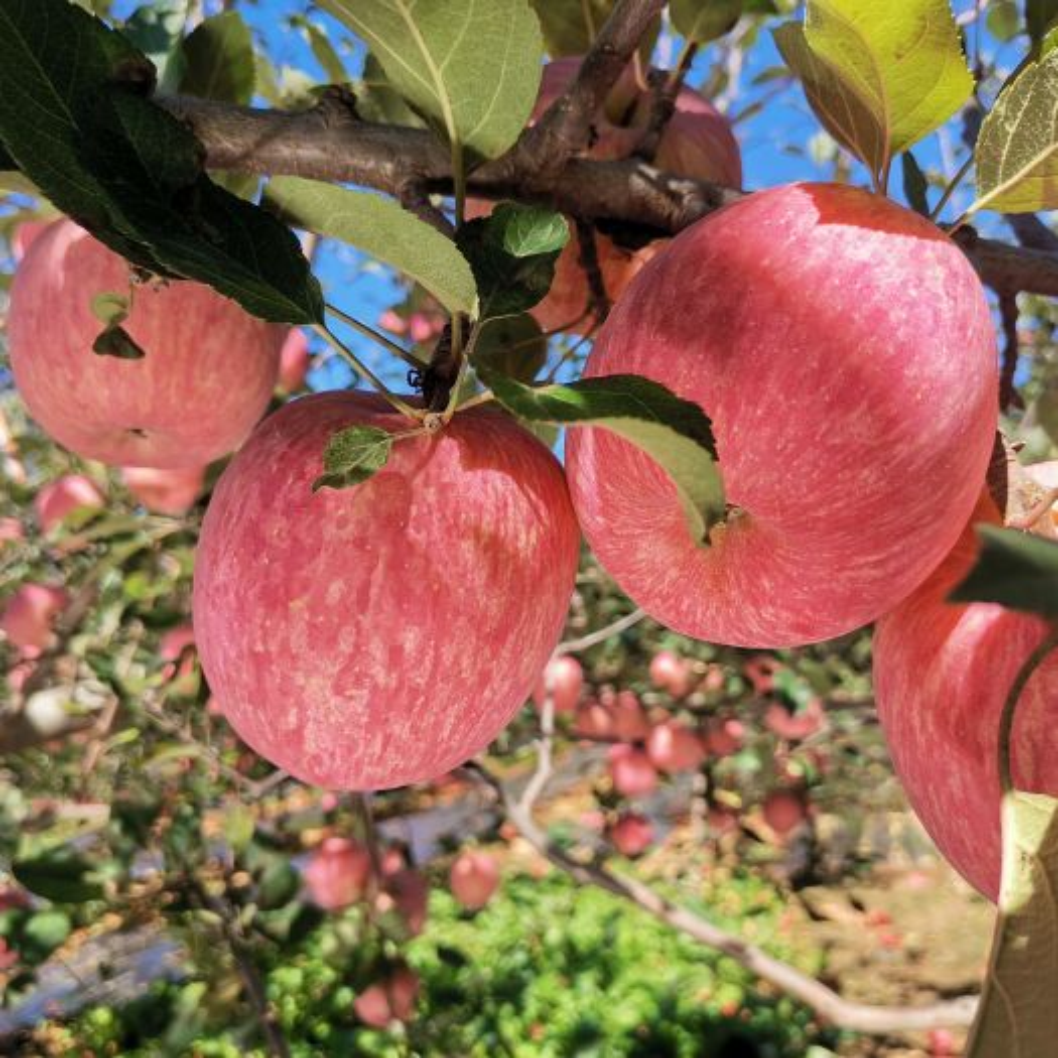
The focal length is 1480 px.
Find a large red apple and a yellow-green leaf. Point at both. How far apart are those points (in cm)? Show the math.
Large red apple: at (797, 414), depth ≈ 29.4 cm
Yellow-green leaf: at (379, 234), depth ≈ 28.9 cm
Difference in the image plane ≈ 9.0 cm
Depth difference = 29.4 − 28.9 = 0.5 cm
Total distance = √(difference in the image plane² + depth difference²) = √(9.0² + 0.5²) = 9.0 cm
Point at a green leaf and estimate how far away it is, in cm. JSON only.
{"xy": [637, 426], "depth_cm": 25.3}
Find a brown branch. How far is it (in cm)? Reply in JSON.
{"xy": [704, 928], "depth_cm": 80.7}
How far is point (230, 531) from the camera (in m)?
0.340
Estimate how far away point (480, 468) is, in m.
0.332
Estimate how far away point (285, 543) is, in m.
0.328
